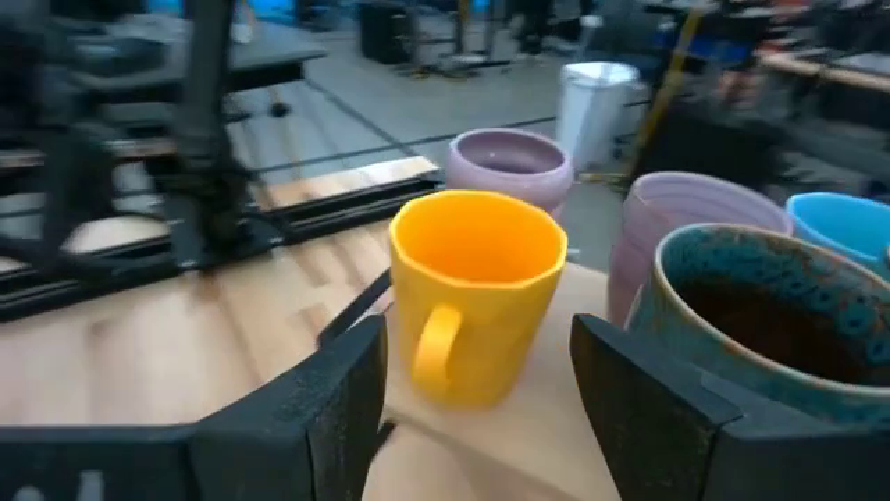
To bring the fingertips to the ribbed lavender mug at (505, 160), the gripper must move 1.3in to the right, 0.3in up and 8.5in forward.
The separation between the fingertips and the dark teal-glazed mug at (761, 306) measures 7.3in.
The remaining forward travel before the fingers are even with the handle at (442, 322) is 2.8in.
The horizontal offset in the image from the tool tip to the handle at (442, 322) is 0.4in to the left.
